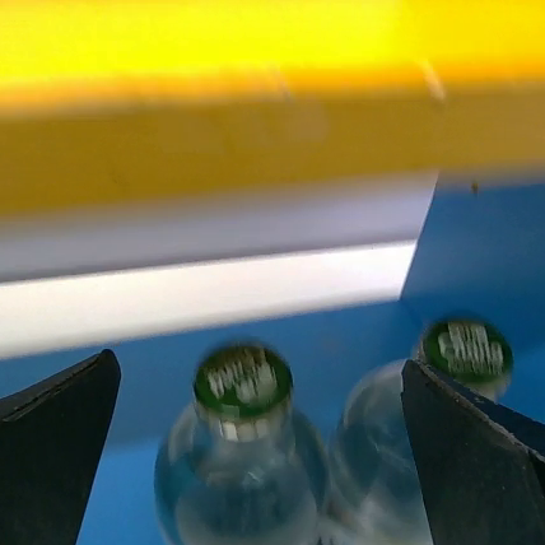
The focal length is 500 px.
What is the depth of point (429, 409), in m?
0.12
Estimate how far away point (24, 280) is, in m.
0.40
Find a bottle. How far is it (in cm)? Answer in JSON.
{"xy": [242, 470], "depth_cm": 14.8}
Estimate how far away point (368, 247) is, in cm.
44.8
